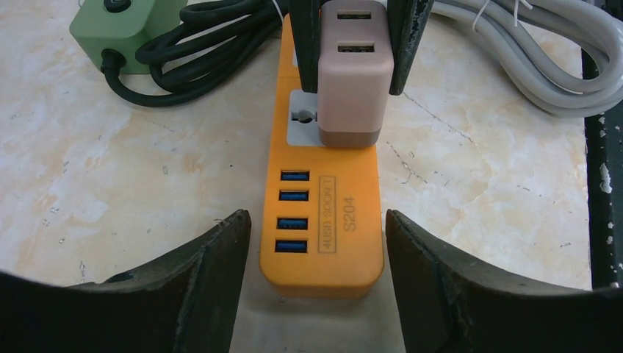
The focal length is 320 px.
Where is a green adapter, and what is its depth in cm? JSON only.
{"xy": [128, 25], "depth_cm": 18.8}
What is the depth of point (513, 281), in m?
0.07
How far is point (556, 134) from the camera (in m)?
0.18
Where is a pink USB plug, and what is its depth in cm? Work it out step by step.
Pixel: (352, 73)
Edges: (318, 72), (391, 74)
Size in the image = √((391 - 318)² + (74 - 72)²) = 73 px
True size ≈ 2.4 cm
Depth = focal length × true size / size in the image = 320 × 2.4 / 73 = 10.5 cm
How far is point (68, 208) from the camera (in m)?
0.17
